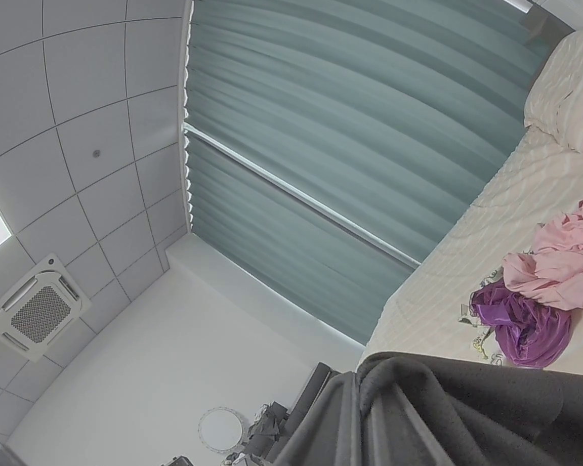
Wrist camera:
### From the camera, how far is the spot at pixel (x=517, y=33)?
2.7 feet

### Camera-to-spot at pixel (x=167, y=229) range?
10.9 feet

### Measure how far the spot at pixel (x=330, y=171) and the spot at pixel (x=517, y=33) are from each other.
4.9 feet

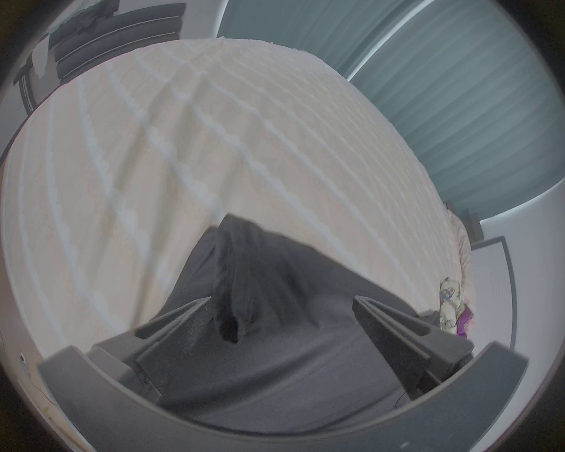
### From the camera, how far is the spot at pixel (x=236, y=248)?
0.4 feet

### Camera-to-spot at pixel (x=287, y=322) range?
0.4 feet

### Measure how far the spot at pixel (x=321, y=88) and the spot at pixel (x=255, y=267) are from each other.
1.9 feet

